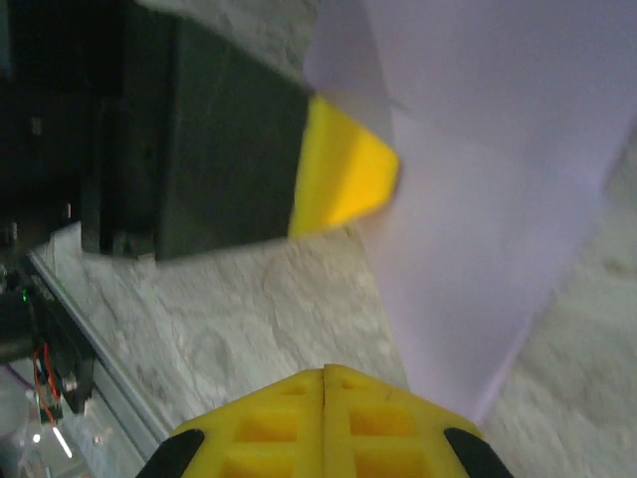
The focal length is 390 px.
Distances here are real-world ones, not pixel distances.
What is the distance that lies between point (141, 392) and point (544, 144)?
26.9cm

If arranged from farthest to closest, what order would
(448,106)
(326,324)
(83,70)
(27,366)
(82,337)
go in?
(27,366) > (82,337) > (326,324) > (448,106) > (83,70)

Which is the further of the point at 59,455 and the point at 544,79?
the point at 59,455

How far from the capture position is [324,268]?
0.145 meters

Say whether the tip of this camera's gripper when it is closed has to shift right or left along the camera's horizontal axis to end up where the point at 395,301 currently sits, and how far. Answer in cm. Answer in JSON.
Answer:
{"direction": "right", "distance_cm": 2.4}

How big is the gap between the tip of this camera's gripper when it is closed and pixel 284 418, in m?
0.023

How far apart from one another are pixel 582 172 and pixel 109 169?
11.5 cm

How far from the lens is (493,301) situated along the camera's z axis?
0.354 feet

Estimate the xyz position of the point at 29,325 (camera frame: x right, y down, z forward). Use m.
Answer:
(-0.251, 0.074, 0.333)

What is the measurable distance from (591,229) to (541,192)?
1.4cm

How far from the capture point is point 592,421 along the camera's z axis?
0.096m

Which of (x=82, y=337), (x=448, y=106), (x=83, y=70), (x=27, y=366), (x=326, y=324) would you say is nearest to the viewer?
(x=83, y=70)

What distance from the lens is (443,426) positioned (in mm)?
64

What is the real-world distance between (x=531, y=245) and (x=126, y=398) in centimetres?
28.3

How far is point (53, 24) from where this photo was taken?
0.234 feet

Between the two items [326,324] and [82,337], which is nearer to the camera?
[326,324]

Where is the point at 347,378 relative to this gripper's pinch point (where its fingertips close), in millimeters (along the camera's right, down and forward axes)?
(5, -6, -11)

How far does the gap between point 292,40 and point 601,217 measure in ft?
0.374

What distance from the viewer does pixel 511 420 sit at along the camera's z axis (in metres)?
0.109

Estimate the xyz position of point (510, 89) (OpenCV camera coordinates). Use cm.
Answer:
(4.9, -3.9, 9.9)

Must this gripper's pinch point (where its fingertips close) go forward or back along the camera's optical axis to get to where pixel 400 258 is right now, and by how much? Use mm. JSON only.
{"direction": "forward", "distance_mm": 31}

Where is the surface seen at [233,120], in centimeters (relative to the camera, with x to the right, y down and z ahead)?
(-2.0, -2.7, 8.8)

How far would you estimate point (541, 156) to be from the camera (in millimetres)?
96

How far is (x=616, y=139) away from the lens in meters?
0.087

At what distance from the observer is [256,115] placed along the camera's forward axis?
88 millimetres

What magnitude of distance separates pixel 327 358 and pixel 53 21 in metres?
0.127

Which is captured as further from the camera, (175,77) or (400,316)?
(400,316)
